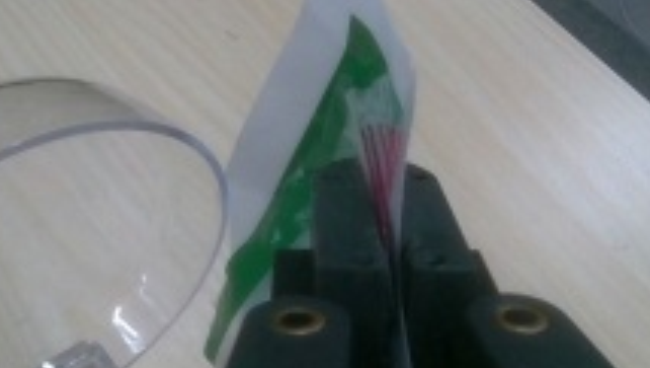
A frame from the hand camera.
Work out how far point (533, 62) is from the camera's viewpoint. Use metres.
I'd estimate 0.415 metres.

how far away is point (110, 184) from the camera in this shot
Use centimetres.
It's about 29.8 centimetres away.

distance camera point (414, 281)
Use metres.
Around 0.082 metres.

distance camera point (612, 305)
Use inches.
Roughly 12.9 inches from the viewpoint.

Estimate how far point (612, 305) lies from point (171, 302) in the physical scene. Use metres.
0.250 metres or so.

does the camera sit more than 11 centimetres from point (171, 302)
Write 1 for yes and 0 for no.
1

